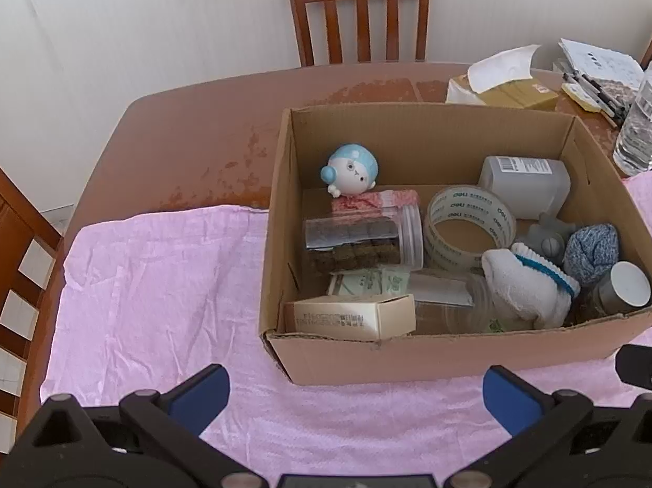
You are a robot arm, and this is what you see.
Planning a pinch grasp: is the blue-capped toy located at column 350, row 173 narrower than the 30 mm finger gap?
no
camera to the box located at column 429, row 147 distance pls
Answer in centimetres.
36.2 cm
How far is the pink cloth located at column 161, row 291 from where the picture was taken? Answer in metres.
0.344 m
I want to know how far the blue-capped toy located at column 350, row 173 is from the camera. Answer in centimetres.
33.6 cm
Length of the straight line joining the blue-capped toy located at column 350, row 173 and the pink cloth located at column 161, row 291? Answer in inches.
8.3 in
